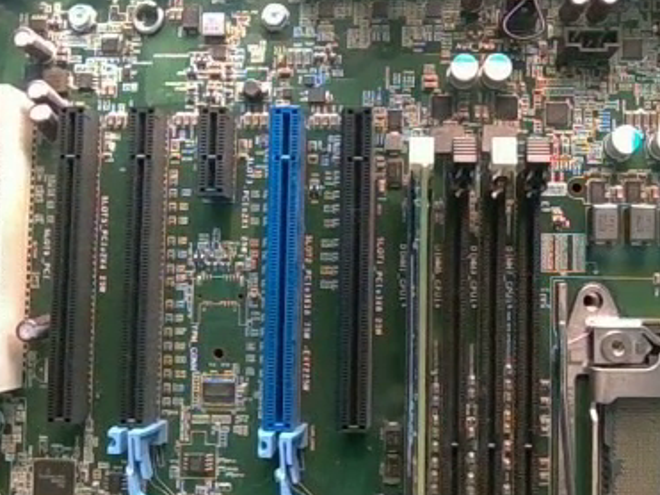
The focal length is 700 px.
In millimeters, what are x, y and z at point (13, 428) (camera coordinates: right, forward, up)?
(-92, 212, -53)

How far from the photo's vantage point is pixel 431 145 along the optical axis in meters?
0.185

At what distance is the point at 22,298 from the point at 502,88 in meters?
0.153

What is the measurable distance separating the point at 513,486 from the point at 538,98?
11.1 centimetres

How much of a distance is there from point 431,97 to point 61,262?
11.7 centimetres

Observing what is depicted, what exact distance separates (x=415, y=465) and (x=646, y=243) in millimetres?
91

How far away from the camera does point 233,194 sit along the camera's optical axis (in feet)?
0.684

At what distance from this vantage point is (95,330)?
21.0 centimetres

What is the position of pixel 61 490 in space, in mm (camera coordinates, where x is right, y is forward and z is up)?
(-78, 209, -70)

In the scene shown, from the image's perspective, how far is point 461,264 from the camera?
19.8cm

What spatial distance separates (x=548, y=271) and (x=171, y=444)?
11.9cm

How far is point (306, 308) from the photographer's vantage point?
20.4cm

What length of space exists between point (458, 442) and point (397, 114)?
9.6cm

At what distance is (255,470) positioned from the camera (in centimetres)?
20.3

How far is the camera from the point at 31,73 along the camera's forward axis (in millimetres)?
218

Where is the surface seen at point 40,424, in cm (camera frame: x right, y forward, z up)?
(-8.4, 21.1, -5.2)

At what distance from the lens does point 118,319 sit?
21.0 cm

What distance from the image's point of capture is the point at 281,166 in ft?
0.653
